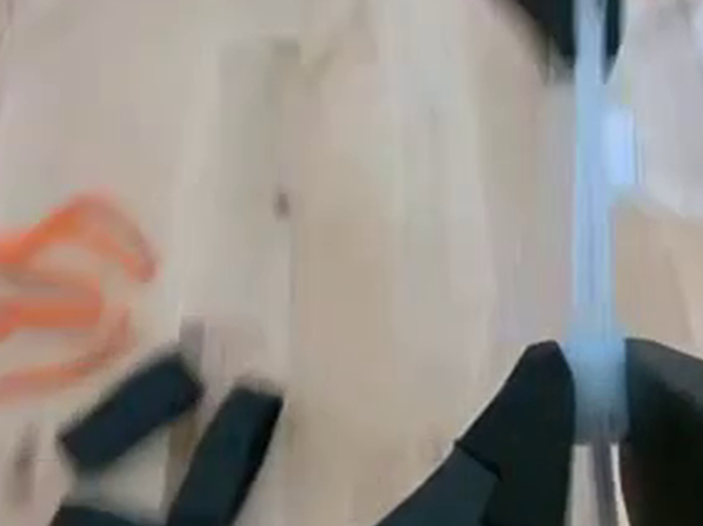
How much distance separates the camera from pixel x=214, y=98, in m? 0.405m
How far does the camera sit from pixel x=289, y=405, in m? 0.329m
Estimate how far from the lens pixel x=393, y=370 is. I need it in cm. 33.5cm
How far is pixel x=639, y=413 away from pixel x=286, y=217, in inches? 11.8in
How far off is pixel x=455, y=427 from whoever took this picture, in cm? 32.2cm
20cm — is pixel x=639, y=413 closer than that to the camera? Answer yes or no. yes
